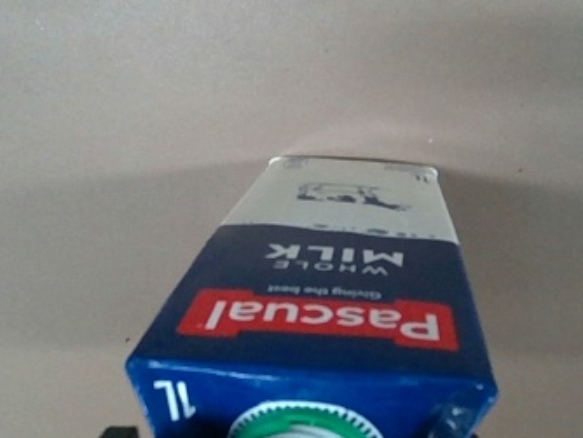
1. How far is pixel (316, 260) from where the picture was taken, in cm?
17.6 centimetres.
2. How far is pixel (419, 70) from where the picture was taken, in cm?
28.6 centimetres.
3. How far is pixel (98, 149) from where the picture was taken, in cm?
31.5 centimetres.
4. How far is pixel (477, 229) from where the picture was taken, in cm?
30.3 centimetres.
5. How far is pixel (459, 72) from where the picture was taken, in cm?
28.4 centimetres.
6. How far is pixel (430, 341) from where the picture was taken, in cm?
13.8 centimetres.
